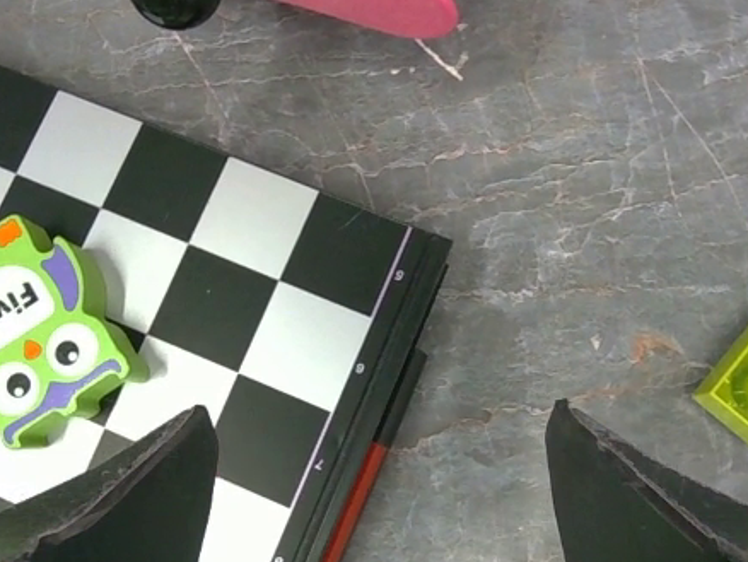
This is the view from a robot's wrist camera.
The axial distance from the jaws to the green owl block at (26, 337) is 7.2 cm.
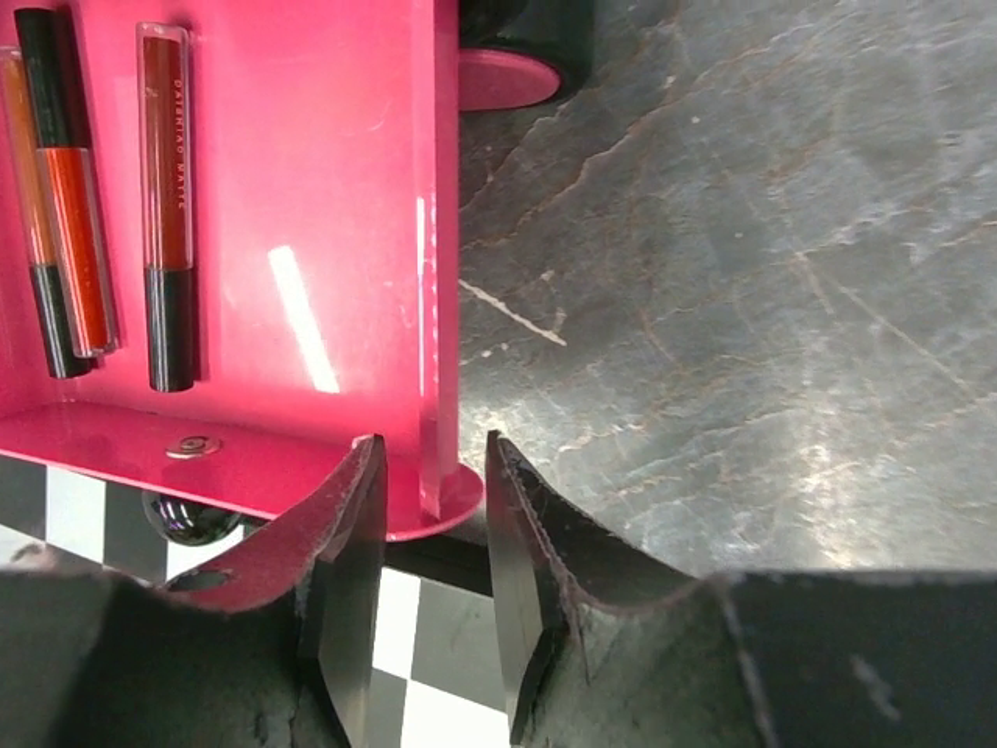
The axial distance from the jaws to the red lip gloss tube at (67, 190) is 9.3 cm.
